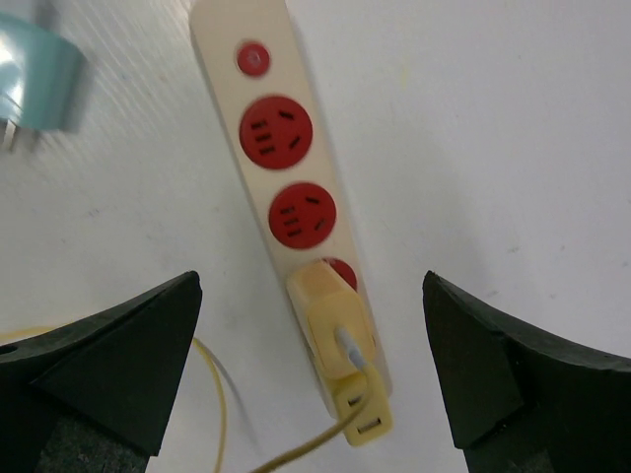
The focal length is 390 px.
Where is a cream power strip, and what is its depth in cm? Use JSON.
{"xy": [244, 39], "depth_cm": 17.8}
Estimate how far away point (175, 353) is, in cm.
12.5
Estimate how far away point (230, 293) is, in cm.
23.6
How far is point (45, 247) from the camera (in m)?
0.202
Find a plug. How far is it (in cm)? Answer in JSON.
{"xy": [40, 63], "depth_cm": 16.2}
